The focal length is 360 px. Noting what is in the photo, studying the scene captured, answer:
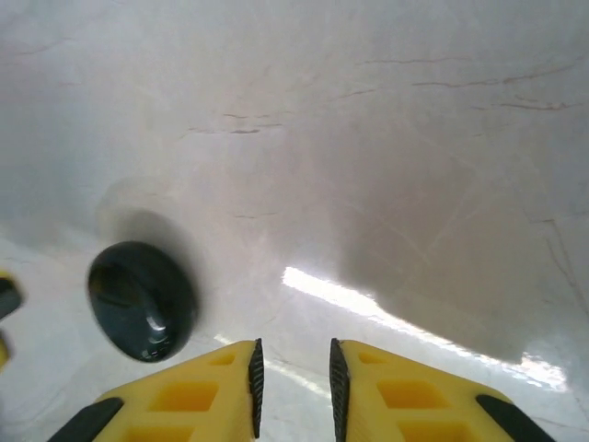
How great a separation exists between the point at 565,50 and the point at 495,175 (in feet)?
0.09

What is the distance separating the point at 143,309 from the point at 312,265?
0.207 feet

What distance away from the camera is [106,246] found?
0.16m

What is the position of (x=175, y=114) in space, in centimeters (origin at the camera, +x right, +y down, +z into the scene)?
(-3.8, -3.6, 12.0)

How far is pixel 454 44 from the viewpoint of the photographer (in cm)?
7.7

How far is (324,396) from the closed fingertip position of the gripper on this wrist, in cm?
4.2

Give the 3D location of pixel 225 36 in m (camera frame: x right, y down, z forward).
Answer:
(-0.018, -0.053, 0.103)

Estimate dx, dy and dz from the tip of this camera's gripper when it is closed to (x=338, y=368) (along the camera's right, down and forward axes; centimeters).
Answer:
(0.9, -0.2, -1.1)

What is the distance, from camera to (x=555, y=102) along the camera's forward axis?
0.234 ft

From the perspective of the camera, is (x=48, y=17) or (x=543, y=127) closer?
(x=543, y=127)

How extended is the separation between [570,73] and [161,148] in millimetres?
116

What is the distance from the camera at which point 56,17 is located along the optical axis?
13.5 centimetres

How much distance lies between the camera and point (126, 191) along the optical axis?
144 millimetres

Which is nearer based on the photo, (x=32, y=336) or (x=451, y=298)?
(x=451, y=298)

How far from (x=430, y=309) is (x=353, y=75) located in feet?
0.21

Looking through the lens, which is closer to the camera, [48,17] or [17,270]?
[48,17]

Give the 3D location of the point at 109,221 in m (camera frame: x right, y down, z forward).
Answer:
(-0.078, 0.000, 0.156)

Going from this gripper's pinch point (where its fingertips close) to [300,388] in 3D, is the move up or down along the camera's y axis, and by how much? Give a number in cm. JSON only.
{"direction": "down", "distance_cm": 2.4}

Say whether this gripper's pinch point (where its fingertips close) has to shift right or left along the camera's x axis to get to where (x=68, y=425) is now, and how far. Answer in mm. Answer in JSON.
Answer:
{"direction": "left", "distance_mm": 36}

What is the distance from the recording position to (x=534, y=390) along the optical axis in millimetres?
90

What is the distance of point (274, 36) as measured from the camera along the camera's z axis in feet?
0.31

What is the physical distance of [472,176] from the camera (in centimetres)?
8.3

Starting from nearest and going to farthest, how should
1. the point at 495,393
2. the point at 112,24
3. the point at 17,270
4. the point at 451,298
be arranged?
the point at 495,393 < the point at 451,298 < the point at 112,24 < the point at 17,270

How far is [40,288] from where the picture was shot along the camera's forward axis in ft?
0.68

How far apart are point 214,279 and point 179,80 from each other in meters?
0.07

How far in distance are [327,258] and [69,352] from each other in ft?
0.62

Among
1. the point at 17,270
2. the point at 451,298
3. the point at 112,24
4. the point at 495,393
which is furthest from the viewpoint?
the point at 17,270
